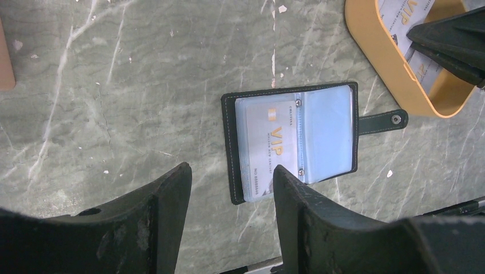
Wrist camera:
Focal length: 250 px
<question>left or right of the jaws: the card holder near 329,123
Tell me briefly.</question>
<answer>Going by the photo, right.</answer>
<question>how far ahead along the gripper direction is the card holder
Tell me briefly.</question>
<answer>Still 94 millimetres.</answer>
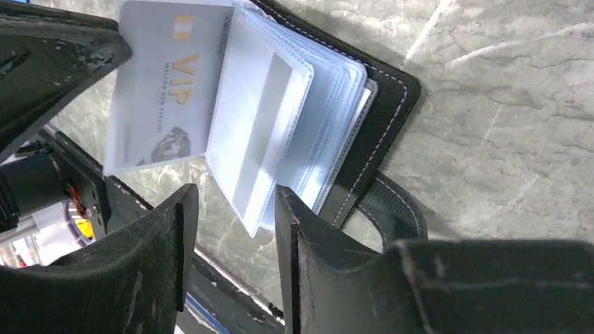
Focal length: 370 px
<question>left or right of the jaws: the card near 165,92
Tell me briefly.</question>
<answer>Going by the photo, left.</answer>
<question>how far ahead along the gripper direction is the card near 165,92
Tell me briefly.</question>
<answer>Still 45 millimetres.</answer>
